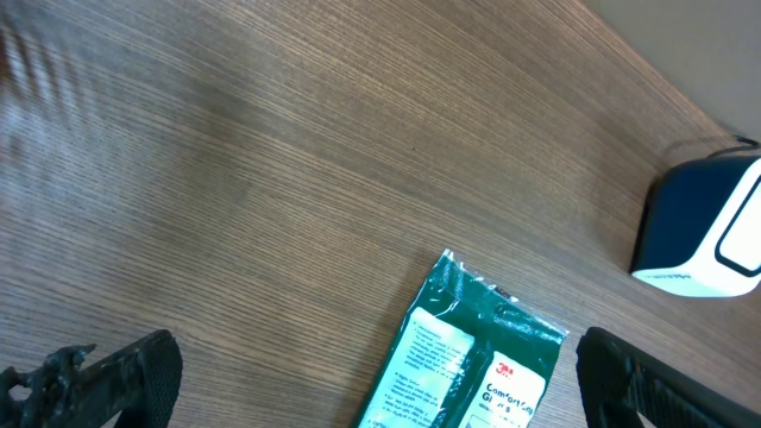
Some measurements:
What distance along the pointing axis separates the jaws from the dark green flat packet seen at (476, 358)?
Options: 0.092 m | 0.132 m
Answer: 0.132 m
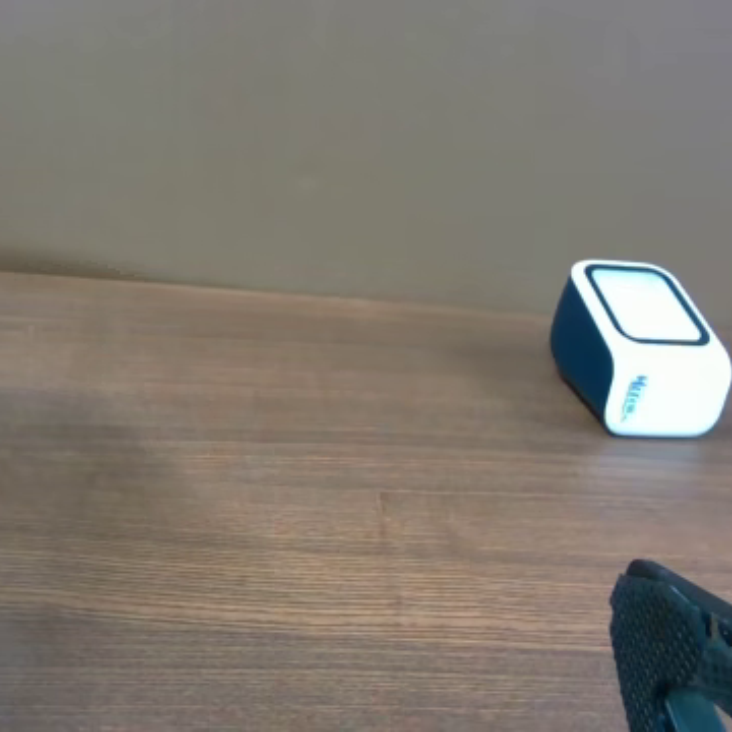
What distance along the pointing axis separates the jaws from the scanner seen at (641, 350)?
Options: 0.334 m | 0.161 m
Answer: 0.334 m
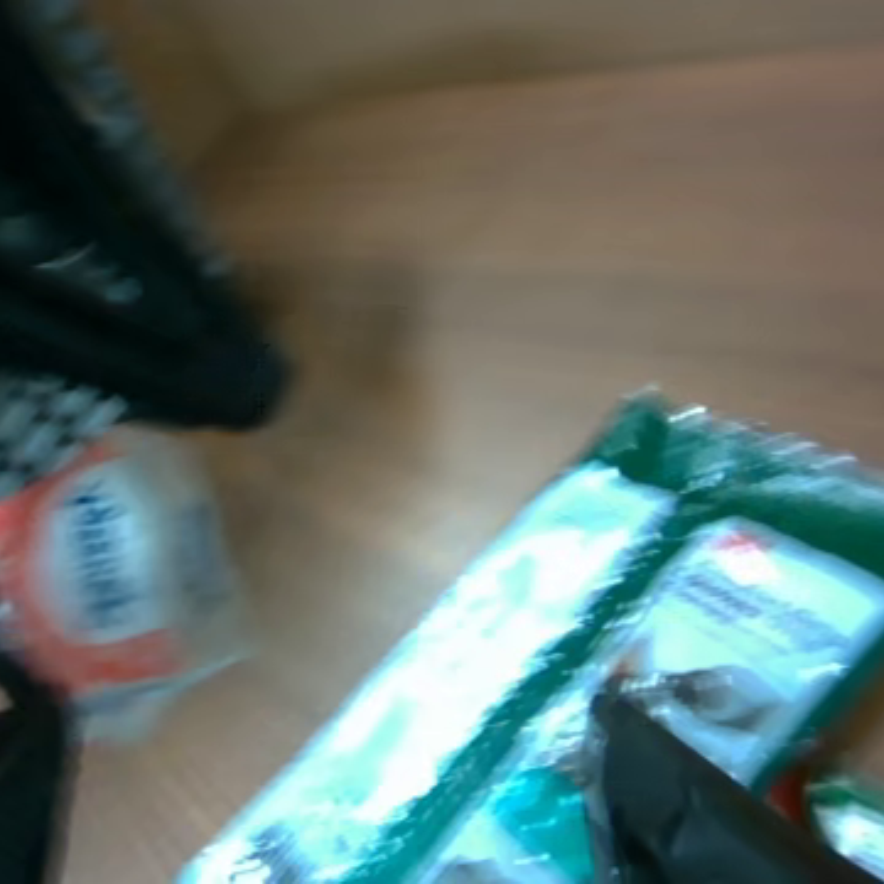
What distance along the pointing axis separates the jaws from the green package seen at (632, 612)?
Options: 0.322 m | 0.161 m | 0.646 m | 0.080 m
Answer: 0.161 m
